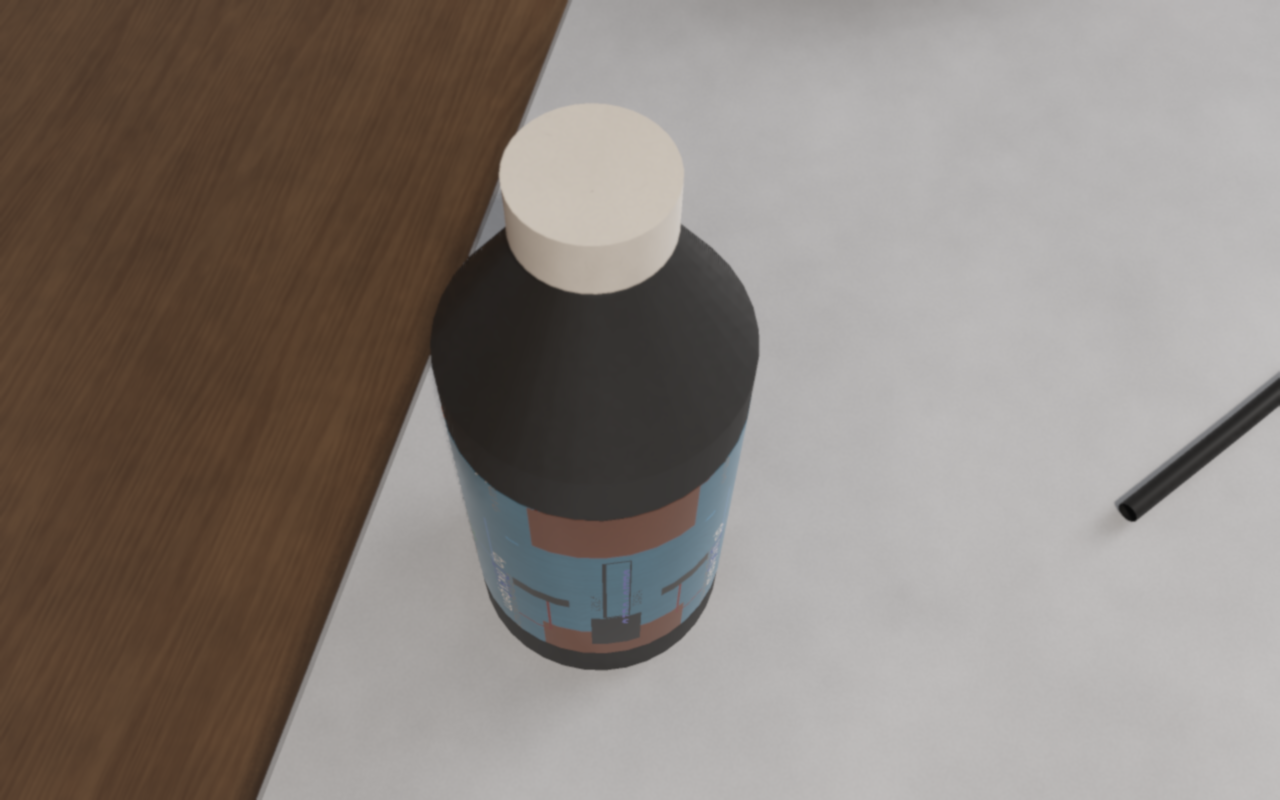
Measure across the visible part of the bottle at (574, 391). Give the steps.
Physical size ≈ 6.3 cm
Endpoints: (445, 424), (759, 346)
Size in pixels = sqrt((759 - 445)^2 + (424 - 346)^2) = 324 px
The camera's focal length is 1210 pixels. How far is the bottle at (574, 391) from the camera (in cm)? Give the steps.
Depth = focal length * physical size / size in pixels = 1210 * 6.3 / 324 = 23.5 cm
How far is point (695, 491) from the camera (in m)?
0.242
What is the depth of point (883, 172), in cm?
40.9
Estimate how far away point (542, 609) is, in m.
0.289
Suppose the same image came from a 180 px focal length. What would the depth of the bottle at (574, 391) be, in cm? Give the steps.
Depth = focal length * physical size / size in pixels = 180 * 6.3 / 324 = 3.5 cm
